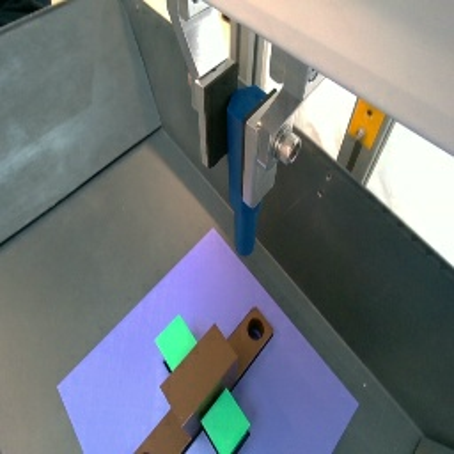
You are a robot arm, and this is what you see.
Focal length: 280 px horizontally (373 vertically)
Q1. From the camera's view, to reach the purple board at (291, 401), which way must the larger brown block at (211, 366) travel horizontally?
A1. Right.

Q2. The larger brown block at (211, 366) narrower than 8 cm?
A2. Yes.

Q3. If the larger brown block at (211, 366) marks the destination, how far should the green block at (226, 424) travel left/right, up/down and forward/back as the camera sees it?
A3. 1.2 cm left, 3.9 cm up and 0.4 cm back.

